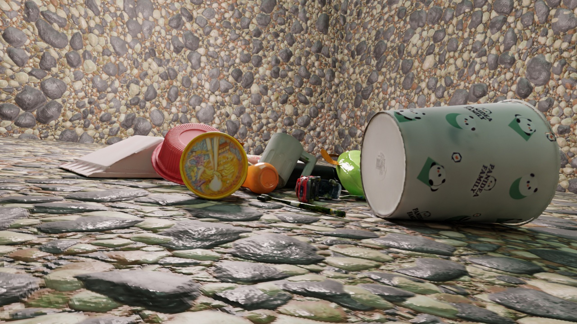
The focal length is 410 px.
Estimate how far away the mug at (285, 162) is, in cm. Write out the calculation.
Opposite edges: (270, 137), (310, 175)
True size across the view ≈ 12.7 cm
Apparent size = sqrt((310 - 270)^2 + (175 - 137)^2) = 55 px
Distance = focal length * true size / apparent size = 410 * 12.7 / 55 = 94.7 cm
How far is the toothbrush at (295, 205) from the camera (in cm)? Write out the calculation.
Opposite edges: (257, 196), (345, 214)
True size across the view ≈ 15.5 cm
Apparent size = sqrt((345 - 257)^2 + (214 - 196)^2) = 90 px
Distance = focal length * true size / apparent size = 410 * 15.5 / 90 = 70.6 cm
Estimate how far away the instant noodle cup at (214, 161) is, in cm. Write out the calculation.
Opposite edges: (179, 165), (248, 165)
True size across the view ≈ 12.8 cm
Apparent size = 248 - 179 = 69 px
Distance = focal length * true size / apparent size = 410 * 12.8 / 69 = 76.1 cm
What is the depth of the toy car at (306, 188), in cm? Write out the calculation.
Opposite edges: (308, 175), (308, 203)
True size across the view ≈ 5.5 cm
Apparent size = 203 - 175 = 28 px
Distance = focal length * true size / apparent size = 410 * 5.5 / 28 = 80.5 cm
